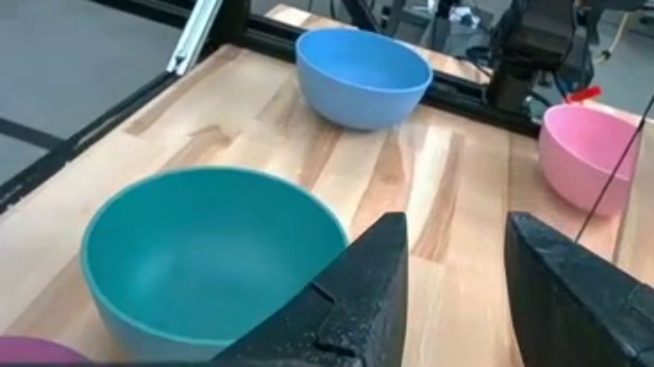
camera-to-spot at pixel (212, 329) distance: 379 mm.
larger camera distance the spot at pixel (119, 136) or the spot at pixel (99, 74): The spot at pixel (99, 74).
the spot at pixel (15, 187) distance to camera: 464 mm.
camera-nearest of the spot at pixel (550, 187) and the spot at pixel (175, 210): The spot at pixel (175, 210).
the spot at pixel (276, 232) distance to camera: 412 mm.
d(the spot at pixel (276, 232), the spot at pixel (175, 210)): 67 mm.
